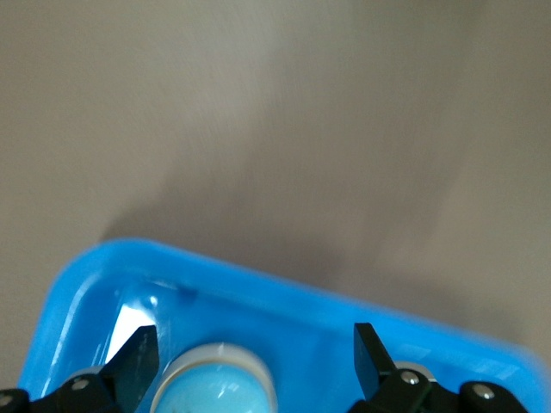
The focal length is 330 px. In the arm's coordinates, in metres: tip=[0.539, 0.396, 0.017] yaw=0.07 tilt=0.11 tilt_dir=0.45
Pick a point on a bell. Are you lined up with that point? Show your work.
Bell: at (216, 389)
Going straight down, the gripper lands at: (253, 312)
Offset right in the picture ≈ -0.019 m
Offset up in the picture ≈ -0.025 m
Picture right, in the arm's axes = (cos(yaw), sin(yaw)) = (cos(0.07), sin(0.07)) = (0.998, 0.070)
Picture up, in the arm's axes = (-sin(yaw), cos(yaw)) = (-0.070, 0.998)
Move = offset right × picture right + offset up × picture up = -0.019 × (0.998, 0.070) + (-0.025) × (-0.070, 0.998) = (-0.017, -0.026) m
Target = tip + move = (0.539, 0.396) + (-0.017, -0.026) = (0.522, 0.370) m
Distance to move = √((-0.017)² + (-0.026)²) = 0.031 m
Lined up (within 0.02 m)? 0.031 ≥ 0.02, so no
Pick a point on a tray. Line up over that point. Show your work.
Tray: at (284, 297)
Going straight down, the gripper lands at: (253, 312)
Offset right in the picture ≈ 0.014 m
Offset up in the picture ≈ 0.016 m
Picture right, in the arm's axes = (cos(yaw), sin(yaw)) = (cos(0.07), sin(0.07)) = (0.998, 0.070)
Picture up, in the arm's axes = (-sin(yaw), cos(yaw)) = (-0.070, 0.998)
Move = offset right × picture right + offset up × picture up = 0.014 × (0.998, 0.070) + 0.016 × (-0.070, 0.998) = (0.013, 0.017) m
Target = tip + move = (0.539, 0.396) + (0.013, 0.017) = (0.552, 0.413) m
Distance to move = √(0.013² + 0.017²) = 0.021 m
Lined up already (within 0.02 m)? 0.021 ≥ 0.02, so no
